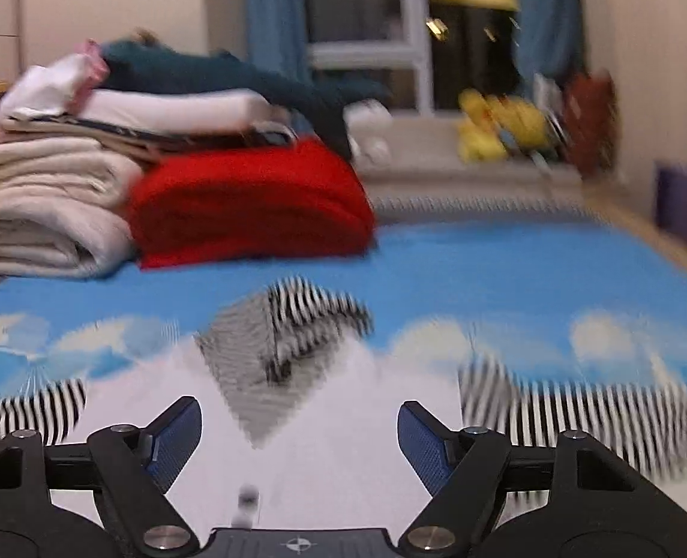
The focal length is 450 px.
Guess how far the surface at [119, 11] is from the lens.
About 1272 millimeters.
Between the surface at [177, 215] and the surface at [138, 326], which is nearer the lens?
Looks like the surface at [138, 326].
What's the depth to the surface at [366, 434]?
Depth: 480 millimeters.
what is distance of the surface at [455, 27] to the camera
2026 millimeters.
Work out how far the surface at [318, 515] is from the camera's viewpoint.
373 millimeters from the camera.
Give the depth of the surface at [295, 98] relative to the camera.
1093 millimeters from the camera.
